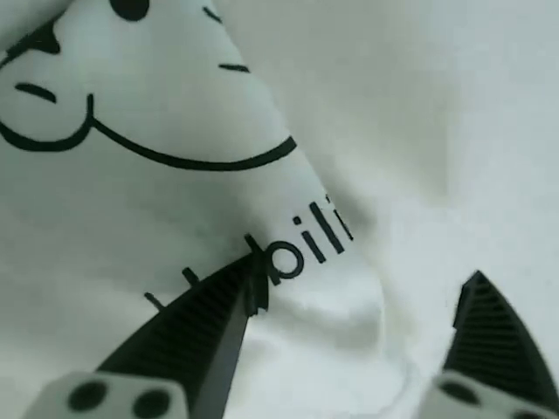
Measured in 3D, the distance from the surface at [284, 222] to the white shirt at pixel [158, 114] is 5.3 cm.
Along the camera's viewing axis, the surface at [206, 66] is 11.9 cm out.
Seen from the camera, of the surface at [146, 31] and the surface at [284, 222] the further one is the surface at [284, 222].
